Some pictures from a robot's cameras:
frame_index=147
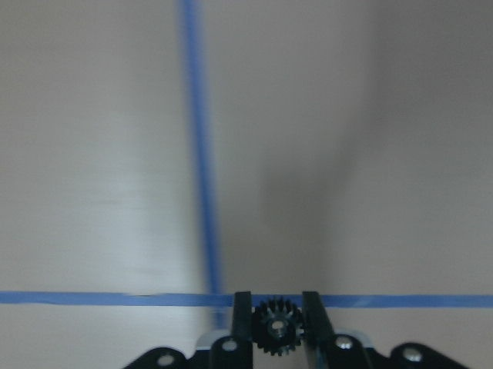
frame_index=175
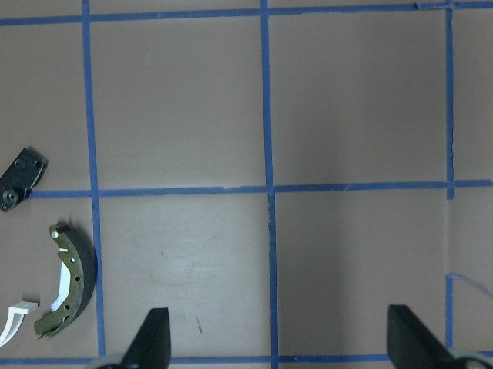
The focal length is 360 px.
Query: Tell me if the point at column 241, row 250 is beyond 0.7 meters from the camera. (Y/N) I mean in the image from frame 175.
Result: N.
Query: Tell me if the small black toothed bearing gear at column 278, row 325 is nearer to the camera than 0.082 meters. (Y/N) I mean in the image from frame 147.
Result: N.
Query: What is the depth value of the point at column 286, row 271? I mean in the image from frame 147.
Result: Roughly 0.254 meters.
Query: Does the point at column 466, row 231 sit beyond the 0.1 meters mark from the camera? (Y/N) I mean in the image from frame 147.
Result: Y.
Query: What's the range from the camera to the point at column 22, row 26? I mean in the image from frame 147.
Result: Roughly 0.229 meters.
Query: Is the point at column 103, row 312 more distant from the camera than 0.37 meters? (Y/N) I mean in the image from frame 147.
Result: N.
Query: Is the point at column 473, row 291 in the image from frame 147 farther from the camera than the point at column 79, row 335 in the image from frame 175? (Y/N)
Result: N.
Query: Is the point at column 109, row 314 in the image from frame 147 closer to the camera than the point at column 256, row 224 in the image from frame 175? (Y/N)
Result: Y.
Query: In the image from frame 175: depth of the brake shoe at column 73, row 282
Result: Roughly 0.471 meters.
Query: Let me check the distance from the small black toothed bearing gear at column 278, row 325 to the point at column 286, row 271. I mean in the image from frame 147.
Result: Roughly 0.123 meters.
